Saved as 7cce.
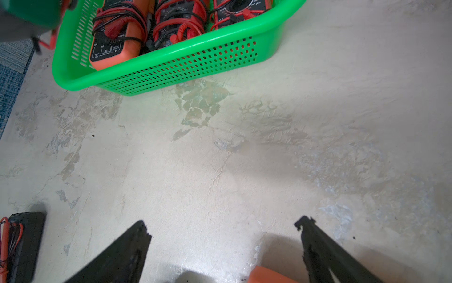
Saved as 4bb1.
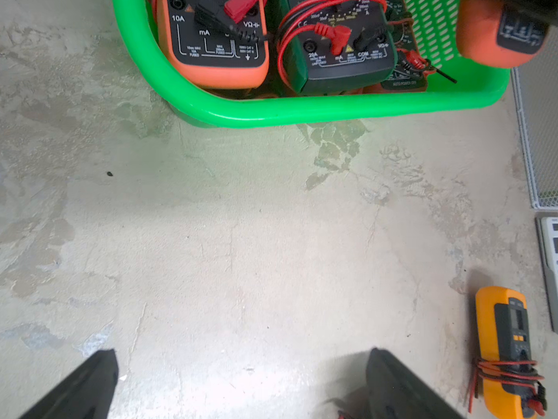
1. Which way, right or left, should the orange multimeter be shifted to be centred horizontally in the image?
left
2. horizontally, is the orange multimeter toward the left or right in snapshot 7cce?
left
